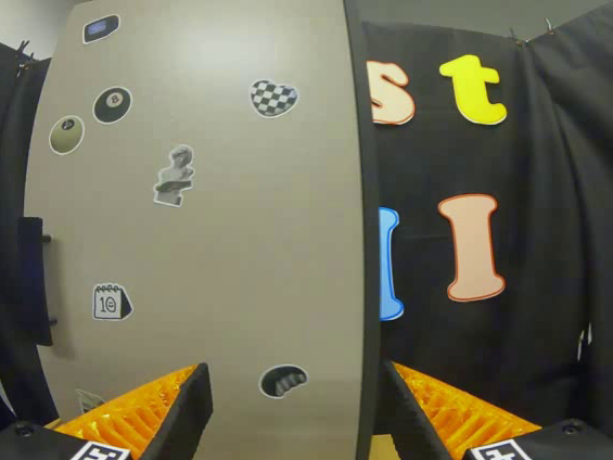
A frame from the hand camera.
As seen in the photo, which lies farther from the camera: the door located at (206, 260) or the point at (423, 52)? It's the point at (423, 52).
